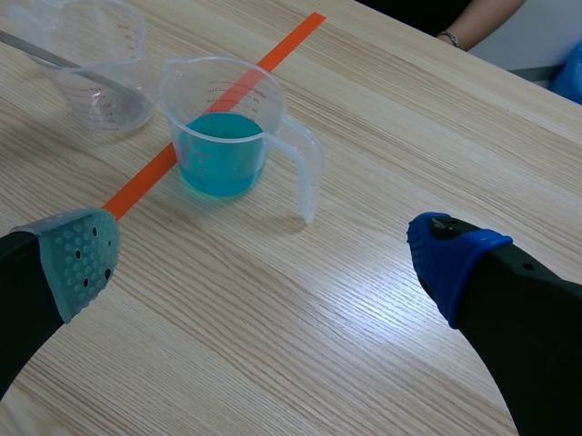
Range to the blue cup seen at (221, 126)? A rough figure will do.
33cm

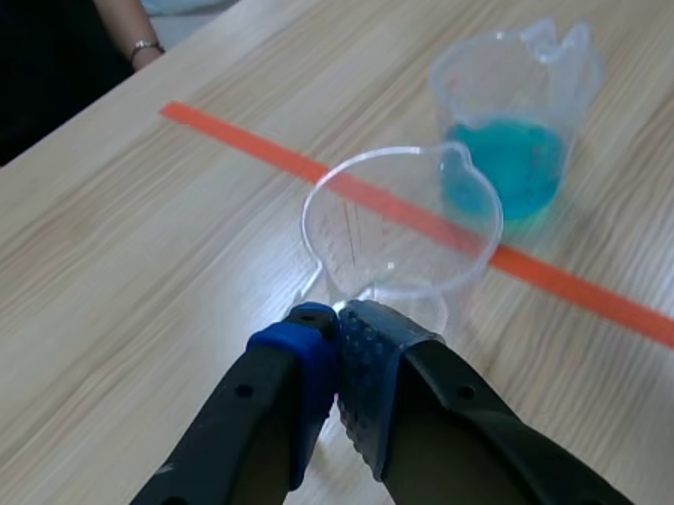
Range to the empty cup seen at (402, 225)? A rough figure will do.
40cm

